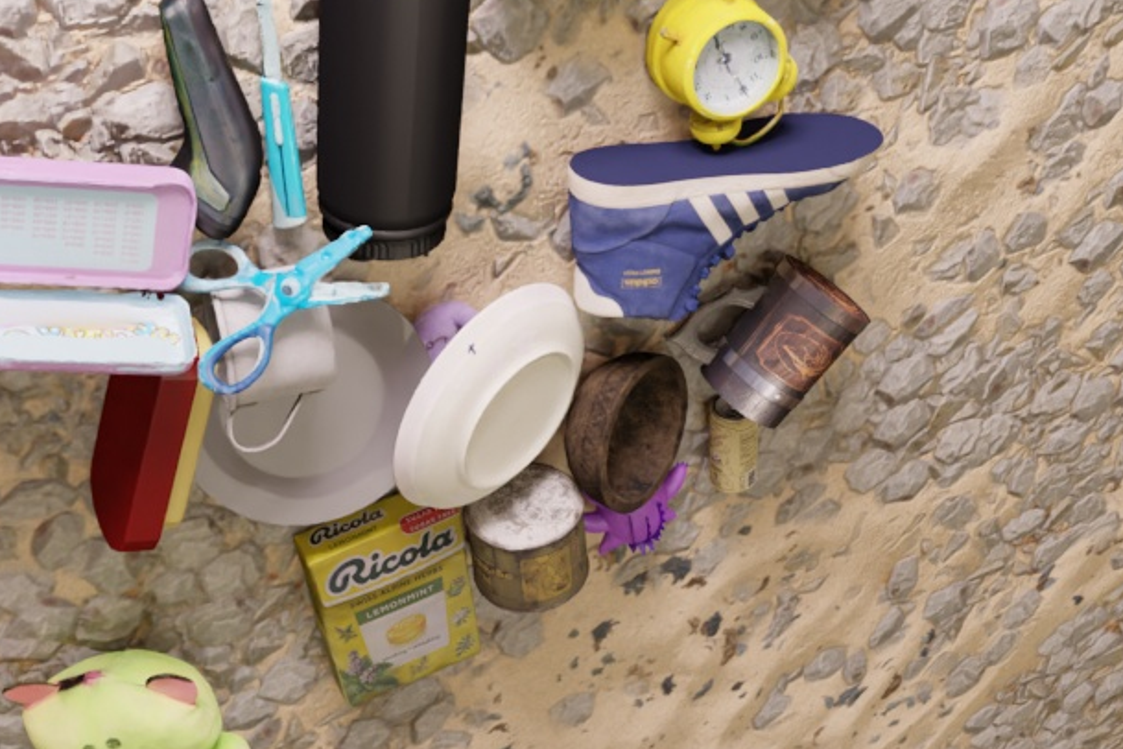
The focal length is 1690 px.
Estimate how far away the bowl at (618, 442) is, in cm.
125.3
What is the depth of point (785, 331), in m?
1.229
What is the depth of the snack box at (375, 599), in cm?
128.4
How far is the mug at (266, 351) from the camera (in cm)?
105.5
